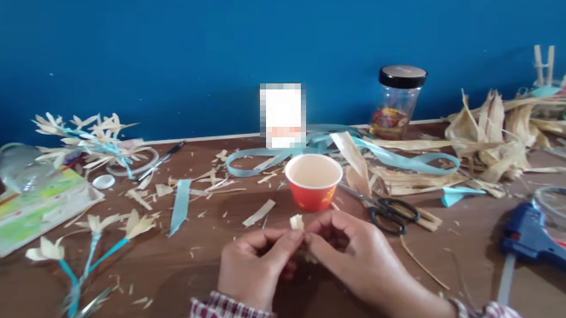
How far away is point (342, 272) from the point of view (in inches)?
11.47

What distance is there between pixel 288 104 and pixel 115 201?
0.35 meters

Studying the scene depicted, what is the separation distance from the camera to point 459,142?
0.51 m

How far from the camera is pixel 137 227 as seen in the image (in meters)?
0.39

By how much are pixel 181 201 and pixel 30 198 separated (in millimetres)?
247

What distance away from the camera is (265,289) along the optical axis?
0.940ft

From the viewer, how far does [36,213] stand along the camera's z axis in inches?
16.48

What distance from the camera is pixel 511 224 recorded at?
39.3 centimetres

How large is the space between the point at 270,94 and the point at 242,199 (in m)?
0.23

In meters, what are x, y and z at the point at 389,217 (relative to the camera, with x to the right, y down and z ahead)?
(0.142, 0.096, 0.415)

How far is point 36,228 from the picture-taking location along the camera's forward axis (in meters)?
0.40

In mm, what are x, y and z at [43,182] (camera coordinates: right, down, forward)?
(-406, 51, 470)

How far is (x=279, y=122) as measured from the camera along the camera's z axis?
489mm

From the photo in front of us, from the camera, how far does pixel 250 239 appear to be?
12.80 inches

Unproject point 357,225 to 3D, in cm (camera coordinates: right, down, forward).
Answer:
(7.6, 8.5, 31.7)

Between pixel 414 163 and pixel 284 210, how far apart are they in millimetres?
236

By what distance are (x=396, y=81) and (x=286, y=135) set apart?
22.8 cm

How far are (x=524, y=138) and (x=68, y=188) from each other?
762 mm
